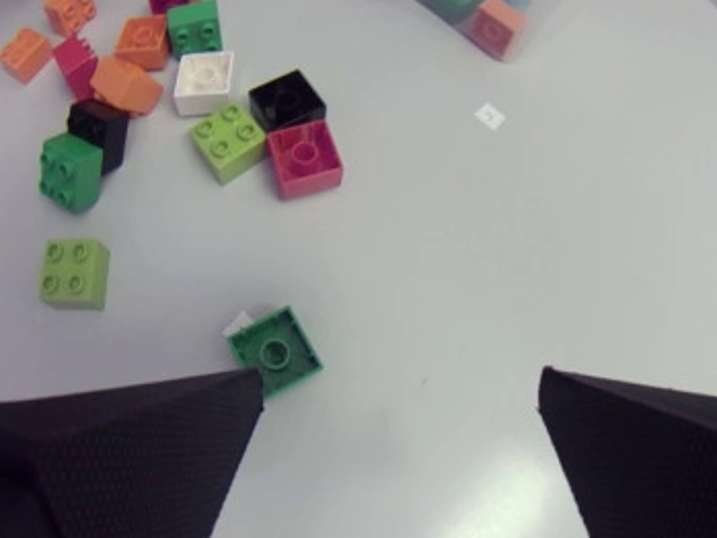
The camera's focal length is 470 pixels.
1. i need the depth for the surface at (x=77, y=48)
roughly 8.8 inches
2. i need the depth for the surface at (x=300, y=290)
roughly 9.0 inches
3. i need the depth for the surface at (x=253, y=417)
roughly 4.1 inches
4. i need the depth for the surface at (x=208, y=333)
roughly 8.6 inches
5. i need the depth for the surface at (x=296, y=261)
roughly 9.2 inches
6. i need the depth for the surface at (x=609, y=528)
roughly 2.6 inches
